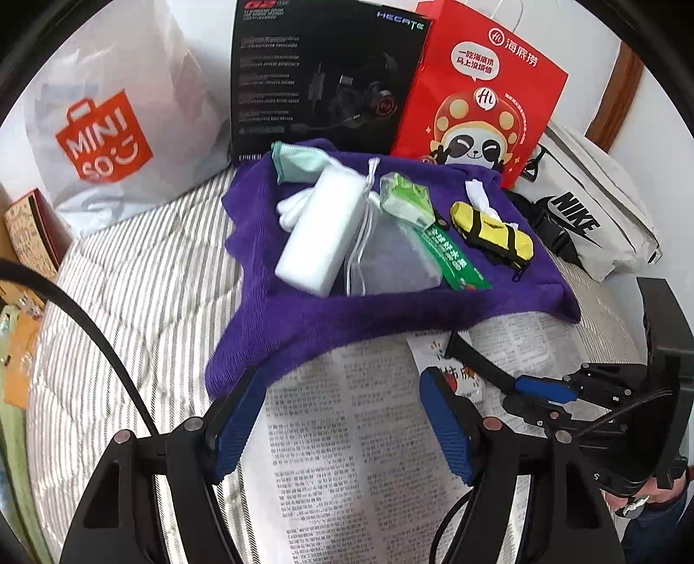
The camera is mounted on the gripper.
**What's the depth of the yellow pouch @ <490, 234> in this frame, in meters? No need to be exact. Leave out the unit.**
0.25

**Find the distance between the white foam block @ <320, 234> and the camera. I need it in meters. No need to be exact. Leave out the unit.**
0.15

**Estimate the distance that separates the purple towel @ <303, 329> and the black headset box @ <320, 78>. I need it in meters. No need to be exact. Leave out the unit.**
0.27

**Please tell me the depth of the green sachet @ <455, 260> as seen from the camera. I need it in meters. No need to be exact. Leave out the unit.**
0.25

**How far is the black headset box @ <320, 78> from where the picture was taken, in meters? No need to be exact. Leave out the unit.**
0.22

**Work out how far the newspaper @ <347, 455> is from the camera's viewpoint. I need it in meters. No need to be exact. Leave out the unit.**
0.15

**What depth would a depth sensor at the camera report for the green tissue pack @ <403, 195>, in meters? No need to be exact. Leave out the unit.**
0.23

